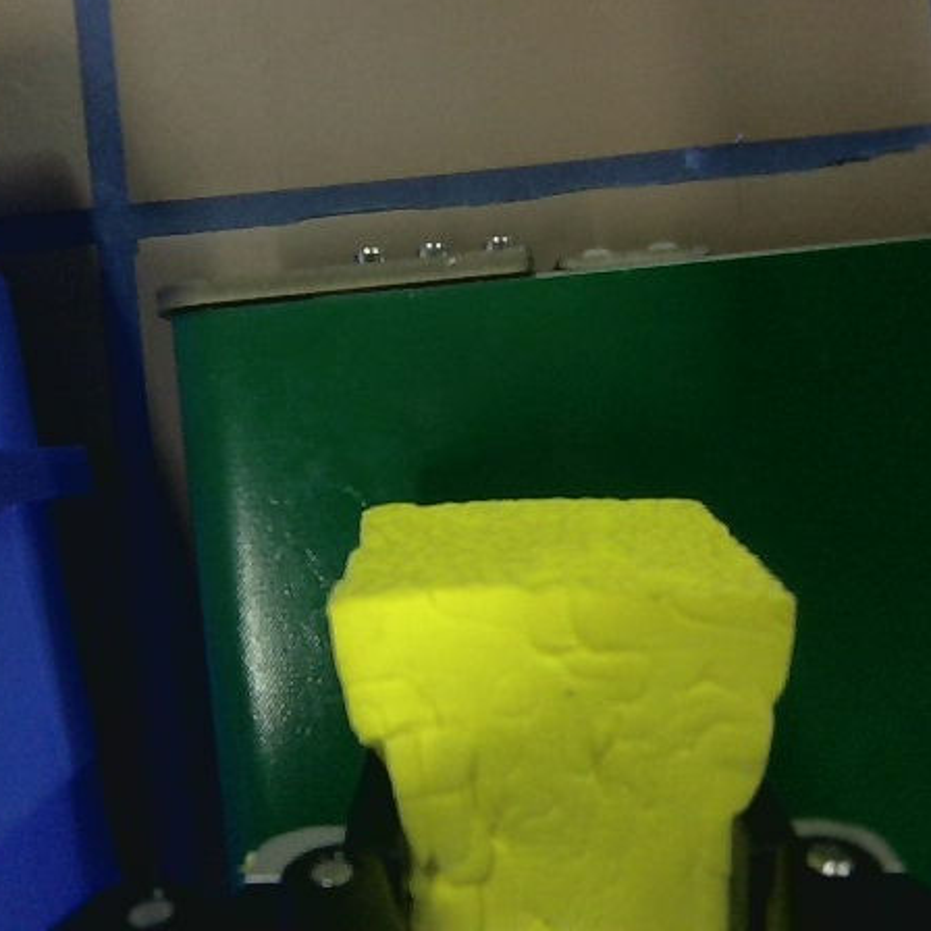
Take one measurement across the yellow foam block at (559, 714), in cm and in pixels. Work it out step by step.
Real size: about 5.8 cm
Opposite edges: (348, 714), (774, 714)
Size in pixels = 774 - 348 = 426 px
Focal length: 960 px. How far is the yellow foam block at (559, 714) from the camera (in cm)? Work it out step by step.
Distance from the camera = focal length * real size / size in pixels = 960 * 5.8 / 426 = 13.1 cm
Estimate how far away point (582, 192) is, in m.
0.257
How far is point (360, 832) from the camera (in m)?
0.127
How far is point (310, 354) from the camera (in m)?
0.197
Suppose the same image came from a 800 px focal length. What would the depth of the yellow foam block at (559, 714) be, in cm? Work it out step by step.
Distance from the camera = focal length * real size / size in pixels = 800 * 5.8 / 426 = 10.9 cm
